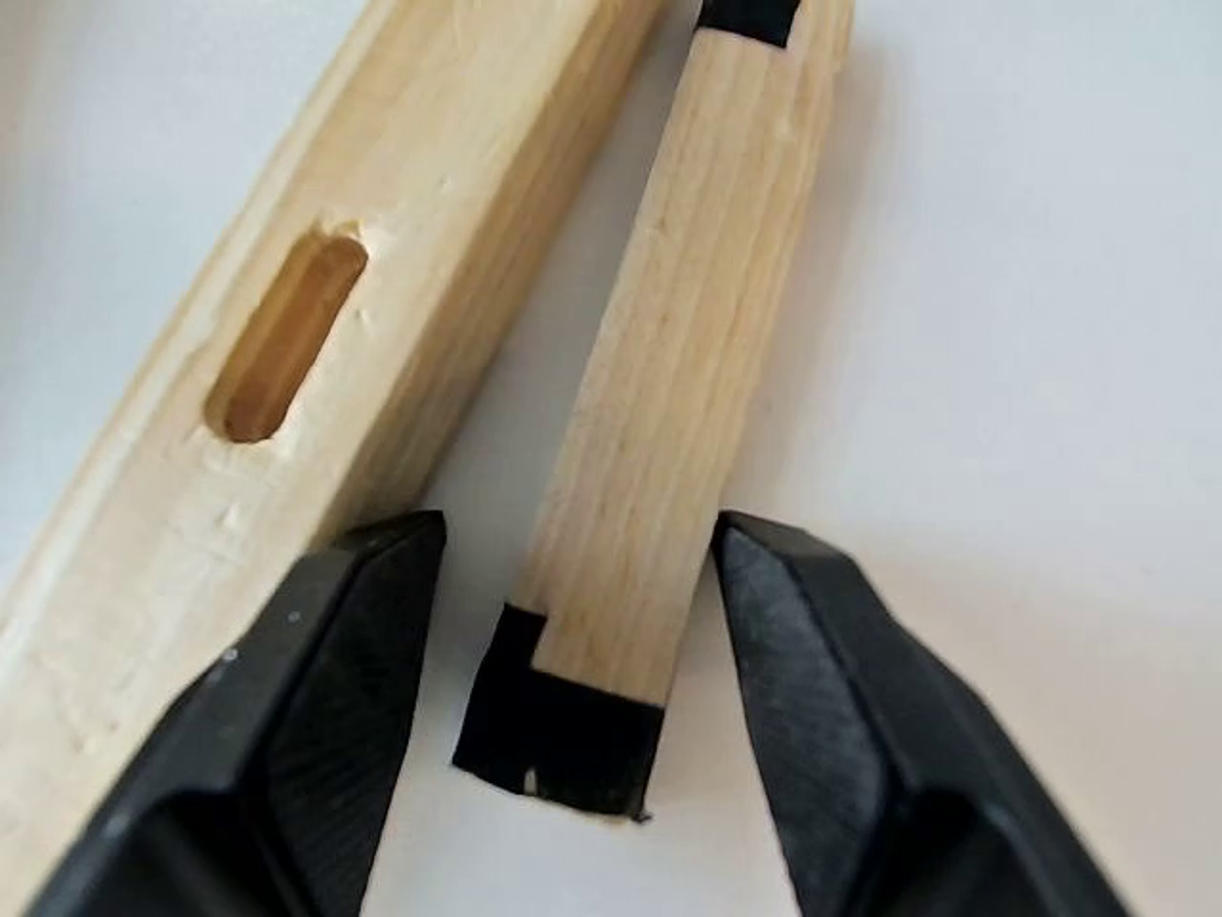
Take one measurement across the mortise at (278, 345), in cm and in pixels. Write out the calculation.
Physical size ≈ 3.5 cm
Endpoints: (229, 440), (338, 234)
Size in pixels = √((338 - 229)² + (440 - 234)²) = 233 px
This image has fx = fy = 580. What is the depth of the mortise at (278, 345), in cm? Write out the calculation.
Depth = focal length · physical size / size in pixels = 580 · 3.5 / 233 = 8.7 cm
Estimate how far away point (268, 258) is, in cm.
8.7
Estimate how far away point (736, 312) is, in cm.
9.4
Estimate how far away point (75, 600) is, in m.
0.079
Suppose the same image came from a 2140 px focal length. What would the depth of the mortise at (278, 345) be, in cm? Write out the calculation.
Depth = focal length · physical size / size in pixels = 2140 · 3.5 / 233 = 32.1 cm
